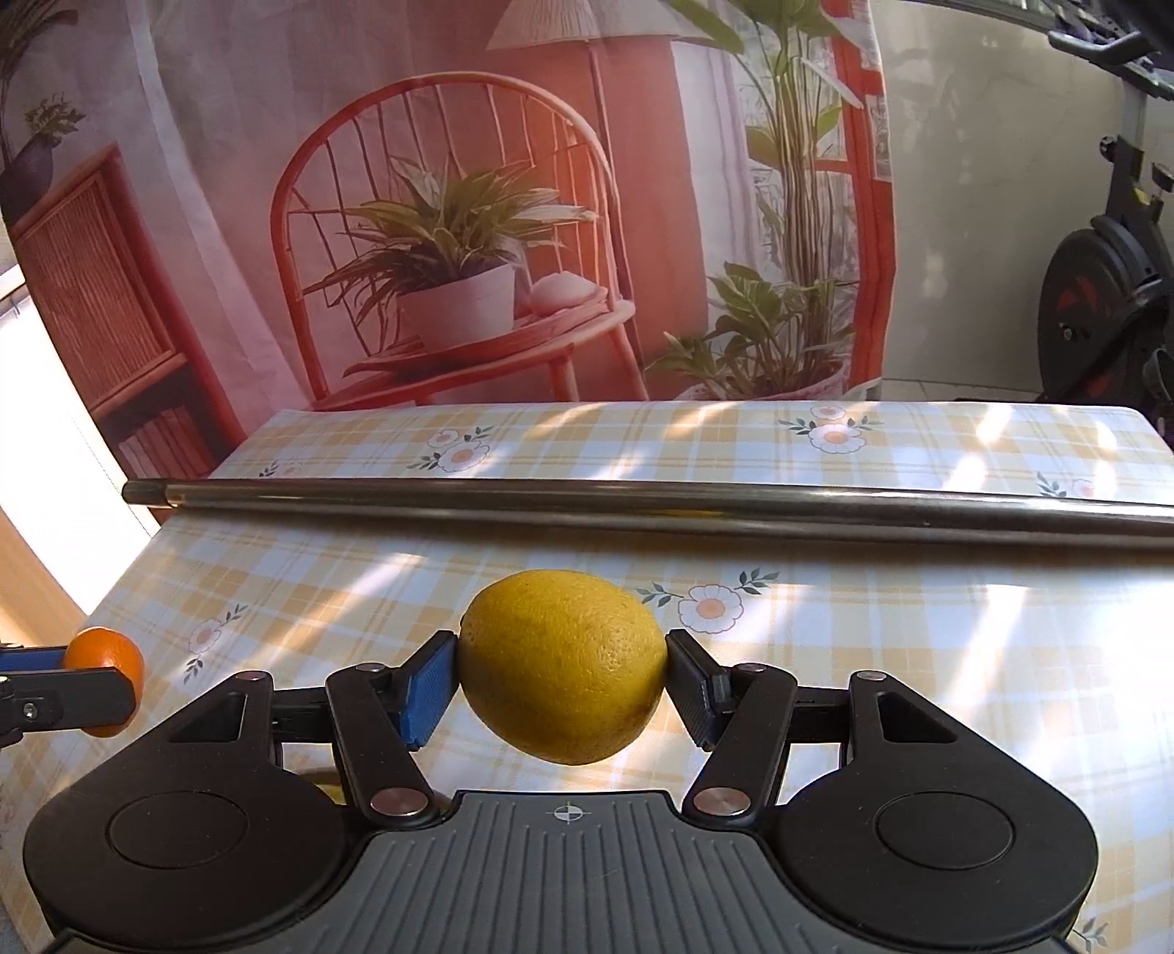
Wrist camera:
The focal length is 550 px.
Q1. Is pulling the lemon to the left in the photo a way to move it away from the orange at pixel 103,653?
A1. no

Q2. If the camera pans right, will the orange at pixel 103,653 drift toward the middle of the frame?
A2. no

